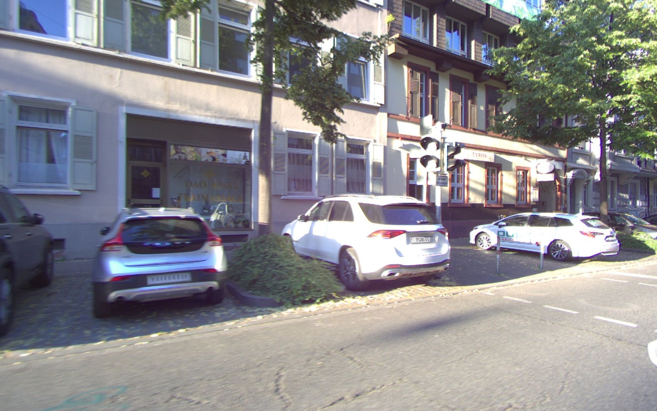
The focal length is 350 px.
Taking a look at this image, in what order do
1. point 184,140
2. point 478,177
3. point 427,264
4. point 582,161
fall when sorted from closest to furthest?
point 427,264, point 184,140, point 478,177, point 582,161

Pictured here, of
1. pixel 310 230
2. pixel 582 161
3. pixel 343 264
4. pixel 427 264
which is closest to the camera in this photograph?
pixel 427 264

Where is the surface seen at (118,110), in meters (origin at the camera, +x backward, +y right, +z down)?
(-10.05, -6.06, -2.62)

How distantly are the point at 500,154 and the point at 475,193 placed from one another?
9.76ft

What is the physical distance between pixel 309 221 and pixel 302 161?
5.84m

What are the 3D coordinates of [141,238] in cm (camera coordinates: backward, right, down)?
(-451, -242, 42)

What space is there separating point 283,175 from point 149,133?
4.43 meters

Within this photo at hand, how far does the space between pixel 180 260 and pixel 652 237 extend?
17.2 m

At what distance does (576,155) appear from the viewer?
23418mm

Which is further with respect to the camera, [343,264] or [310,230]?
[310,230]

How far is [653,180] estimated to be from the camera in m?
29.9

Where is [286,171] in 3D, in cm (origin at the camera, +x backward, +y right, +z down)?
(-1296, -158, -120)

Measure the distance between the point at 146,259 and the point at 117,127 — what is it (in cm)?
724

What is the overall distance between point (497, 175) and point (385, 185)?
7.87m

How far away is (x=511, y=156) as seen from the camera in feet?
64.4

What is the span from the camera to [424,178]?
8578mm

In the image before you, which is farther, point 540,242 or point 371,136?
point 371,136

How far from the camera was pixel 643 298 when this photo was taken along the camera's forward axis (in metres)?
6.02

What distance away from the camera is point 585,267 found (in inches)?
364

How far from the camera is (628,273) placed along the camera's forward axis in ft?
27.8

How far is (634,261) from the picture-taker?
10400 mm

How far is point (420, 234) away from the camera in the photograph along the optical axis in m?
6.34

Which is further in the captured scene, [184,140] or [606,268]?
[184,140]
